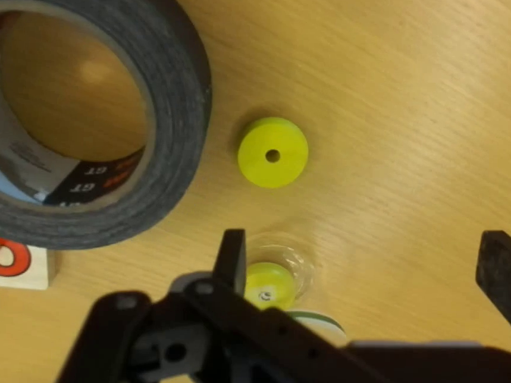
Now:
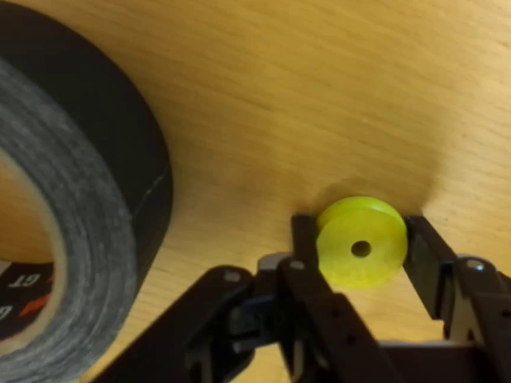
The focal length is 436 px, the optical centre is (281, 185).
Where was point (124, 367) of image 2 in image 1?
on the gripper
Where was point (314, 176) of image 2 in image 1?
[261, 104]
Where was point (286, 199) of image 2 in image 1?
[238, 119]
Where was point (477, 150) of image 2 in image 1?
[378, 96]
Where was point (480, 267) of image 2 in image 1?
on the gripper
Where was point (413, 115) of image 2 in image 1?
[335, 65]
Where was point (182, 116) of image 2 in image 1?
hidden
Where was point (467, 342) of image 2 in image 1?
on the gripper
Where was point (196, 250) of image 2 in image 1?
hidden
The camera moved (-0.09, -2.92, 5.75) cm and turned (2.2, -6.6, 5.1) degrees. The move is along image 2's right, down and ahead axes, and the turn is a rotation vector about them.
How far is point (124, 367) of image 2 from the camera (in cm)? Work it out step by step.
Match in image 1: it moves with the camera, so can't triangulate
Depth by eye ≈ 8.6 cm
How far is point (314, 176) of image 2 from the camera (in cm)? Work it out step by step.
Match in image 1: (261, 104)
Lens distortion: small
With the camera's turn undone = (261, 104) rotated by (-2.2, 6.6, -5.1) degrees = (305, 121)
Shift in y = 121 − 176 = -55 px
Pixels from centre = 121 − 185 = -64 px
Depth = (focal length × move down − pixels from centre × move ahead) ÷ shift = (436 × (-2.92) − (-64) × 5.75) ÷ (-55) = (-1273.12 − (-368)) ÷ (-55) = -905.12 ÷ (-55) = 16.5 cm
